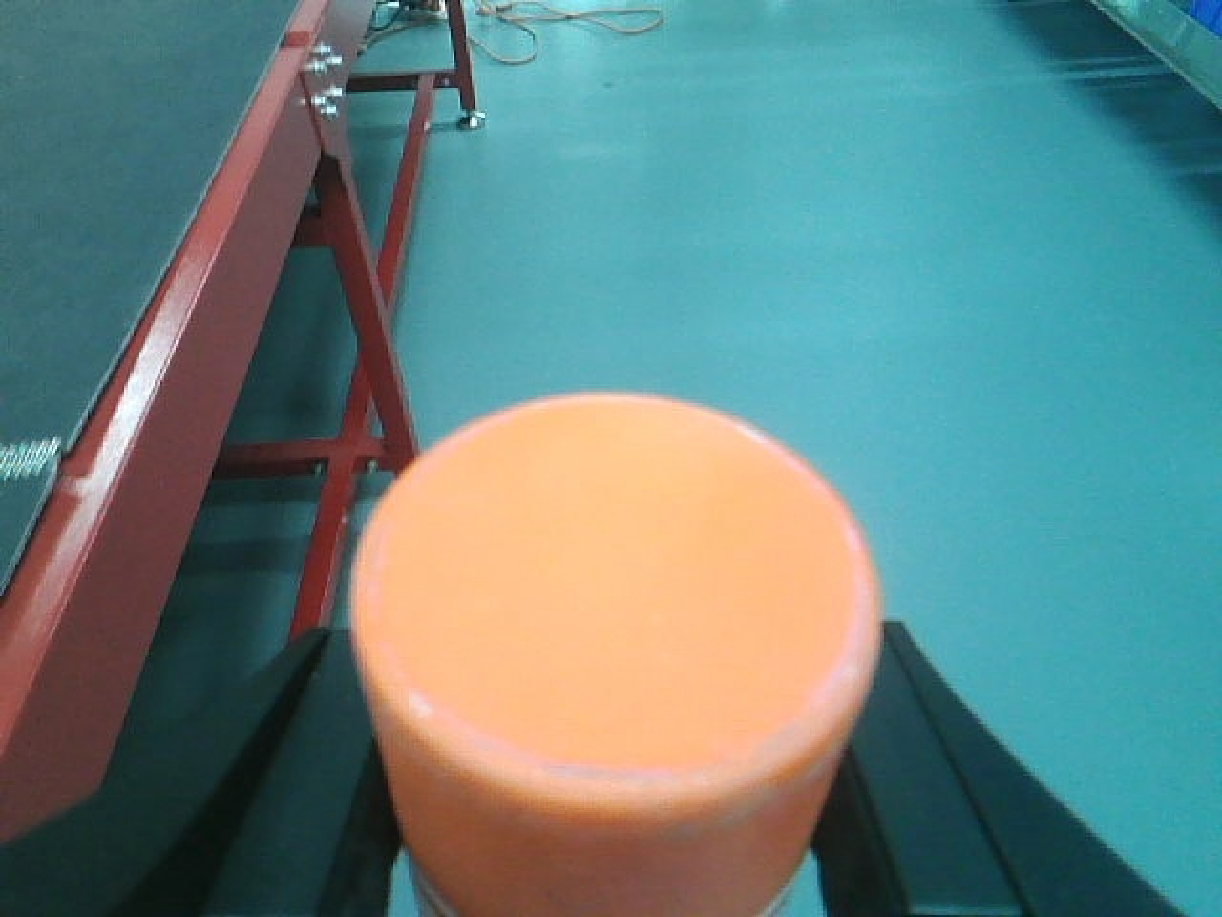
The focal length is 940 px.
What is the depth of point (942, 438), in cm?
158.7
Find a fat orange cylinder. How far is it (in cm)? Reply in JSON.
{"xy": [613, 572], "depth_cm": 9.7}
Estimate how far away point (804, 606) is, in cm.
9.1
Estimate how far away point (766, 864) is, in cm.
9.0
